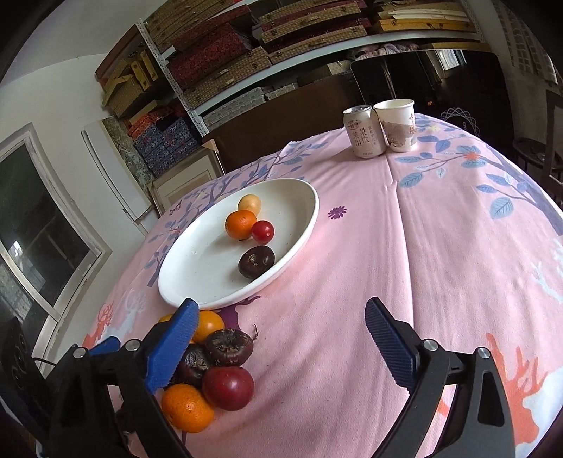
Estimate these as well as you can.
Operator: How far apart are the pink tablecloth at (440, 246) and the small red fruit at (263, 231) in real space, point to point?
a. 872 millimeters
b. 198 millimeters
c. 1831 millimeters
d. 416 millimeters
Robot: b
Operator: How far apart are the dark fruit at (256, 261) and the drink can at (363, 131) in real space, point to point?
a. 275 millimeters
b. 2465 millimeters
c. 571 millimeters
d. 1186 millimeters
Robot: a
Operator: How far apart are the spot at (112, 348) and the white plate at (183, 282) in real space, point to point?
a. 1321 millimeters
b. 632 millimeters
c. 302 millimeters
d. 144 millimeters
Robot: d
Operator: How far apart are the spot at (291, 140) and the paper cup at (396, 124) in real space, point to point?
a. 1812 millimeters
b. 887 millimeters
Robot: b
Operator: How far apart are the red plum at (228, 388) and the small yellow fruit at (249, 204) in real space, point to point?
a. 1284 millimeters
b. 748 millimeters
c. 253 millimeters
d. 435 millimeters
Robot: c
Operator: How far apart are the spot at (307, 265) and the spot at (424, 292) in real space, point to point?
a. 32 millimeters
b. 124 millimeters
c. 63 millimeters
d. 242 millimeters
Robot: b
